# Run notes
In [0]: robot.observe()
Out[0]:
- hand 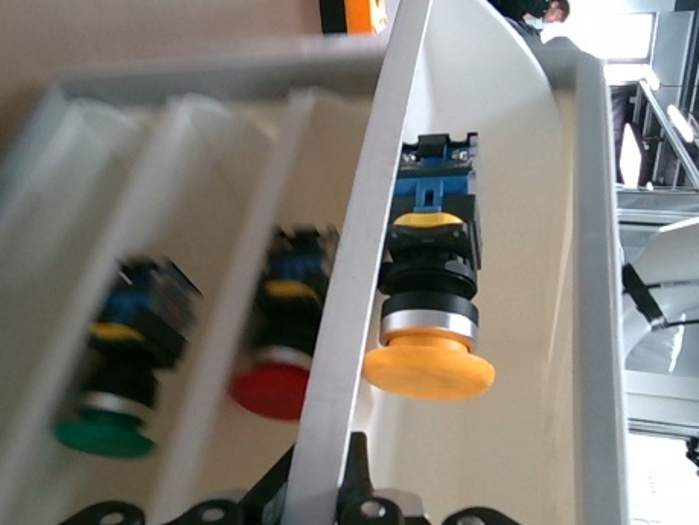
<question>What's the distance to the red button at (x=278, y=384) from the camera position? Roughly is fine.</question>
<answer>22 centimetres.</answer>
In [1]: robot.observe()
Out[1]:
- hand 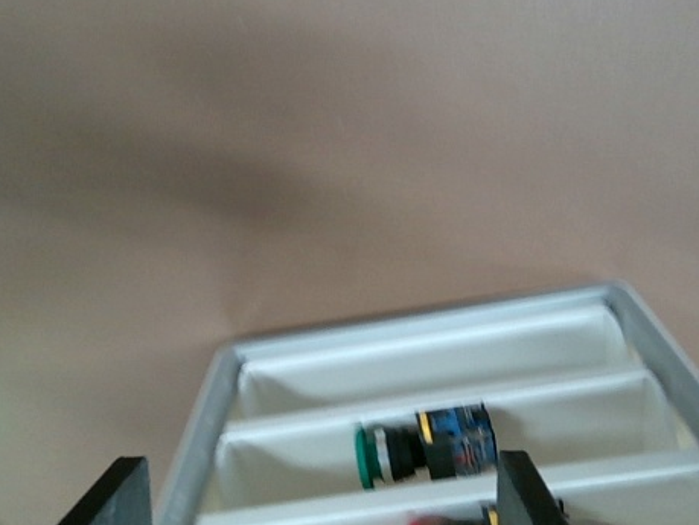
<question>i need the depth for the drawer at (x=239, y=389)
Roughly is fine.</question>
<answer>40 centimetres.</answer>
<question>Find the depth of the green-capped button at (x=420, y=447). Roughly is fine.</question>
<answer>34 centimetres.</answer>
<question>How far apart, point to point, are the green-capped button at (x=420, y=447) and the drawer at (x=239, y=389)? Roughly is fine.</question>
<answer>13 centimetres.</answer>
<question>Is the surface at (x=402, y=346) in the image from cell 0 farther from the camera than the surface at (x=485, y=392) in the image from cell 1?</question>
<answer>No.</answer>
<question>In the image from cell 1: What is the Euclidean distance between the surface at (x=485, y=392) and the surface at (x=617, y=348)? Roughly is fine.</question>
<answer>9 centimetres.</answer>
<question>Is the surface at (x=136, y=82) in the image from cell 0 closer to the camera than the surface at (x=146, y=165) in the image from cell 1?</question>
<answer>Yes.</answer>
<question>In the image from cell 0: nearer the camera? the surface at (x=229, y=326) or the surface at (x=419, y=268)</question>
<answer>The surface at (x=419, y=268).</answer>
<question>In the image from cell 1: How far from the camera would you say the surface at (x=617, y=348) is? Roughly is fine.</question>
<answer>37 centimetres.</answer>
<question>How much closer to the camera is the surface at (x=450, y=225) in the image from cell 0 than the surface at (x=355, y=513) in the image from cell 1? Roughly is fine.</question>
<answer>12 centimetres.</answer>
